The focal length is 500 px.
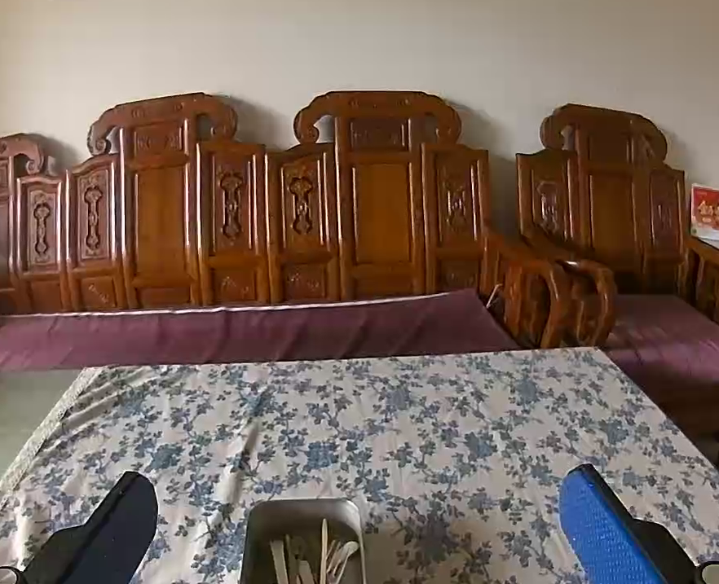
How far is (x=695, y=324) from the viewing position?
4.284 ft

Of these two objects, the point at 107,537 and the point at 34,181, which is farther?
the point at 34,181

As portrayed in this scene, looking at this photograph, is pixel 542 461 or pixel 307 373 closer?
pixel 542 461

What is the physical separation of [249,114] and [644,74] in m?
1.415

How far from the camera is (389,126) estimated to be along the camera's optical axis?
152.0cm

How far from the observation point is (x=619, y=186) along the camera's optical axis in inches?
61.89

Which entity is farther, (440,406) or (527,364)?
(527,364)

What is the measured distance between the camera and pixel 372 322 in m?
1.368

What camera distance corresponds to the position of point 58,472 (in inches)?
24.11

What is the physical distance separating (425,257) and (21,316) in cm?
141.3

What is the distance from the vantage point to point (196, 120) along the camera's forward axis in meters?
1.482

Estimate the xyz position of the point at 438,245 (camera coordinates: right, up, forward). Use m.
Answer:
(0.249, 0.149, 1.575)

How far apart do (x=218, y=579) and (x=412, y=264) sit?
1223 mm

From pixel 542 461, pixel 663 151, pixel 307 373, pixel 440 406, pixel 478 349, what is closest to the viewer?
pixel 542 461

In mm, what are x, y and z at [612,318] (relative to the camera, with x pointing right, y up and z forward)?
(582, -51, 1050)

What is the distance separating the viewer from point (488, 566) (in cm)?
48.3

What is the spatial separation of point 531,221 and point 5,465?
1.575 meters

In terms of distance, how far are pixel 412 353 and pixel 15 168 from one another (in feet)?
4.988

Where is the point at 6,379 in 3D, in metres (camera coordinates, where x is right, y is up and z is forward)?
(-0.744, -0.170, 0.855)

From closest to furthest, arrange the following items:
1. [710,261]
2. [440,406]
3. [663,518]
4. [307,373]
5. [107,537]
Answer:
[107,537] < [663,518] < [440,406] < [307,373] < [710,261]

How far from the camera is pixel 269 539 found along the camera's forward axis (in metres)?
0.510

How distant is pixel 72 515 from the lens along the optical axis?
1.755 feet

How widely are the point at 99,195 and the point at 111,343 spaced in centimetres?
55.1
